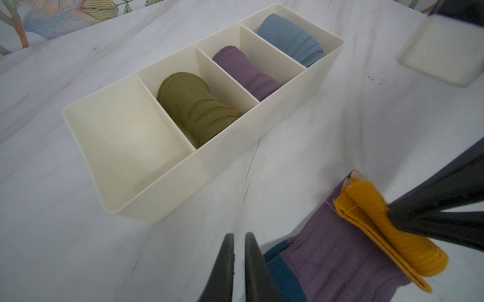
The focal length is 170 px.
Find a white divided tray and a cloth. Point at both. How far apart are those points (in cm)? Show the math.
White divided tray: at (148, 167), depth ≈ 20.0 cm
Cloth: at (283, 34), depth ≈ 21.6 cm
Gap across the image ≈ 22.6 cm
Depth gap = 21.6 − 20.0 = 1.6 cm
Total distance = √(gap across the image² + depth gap²) = √(22.6² + 1.6²) = 22.7 cm
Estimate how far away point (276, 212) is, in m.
0.182
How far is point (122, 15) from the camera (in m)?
0.358
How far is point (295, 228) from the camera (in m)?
0.176
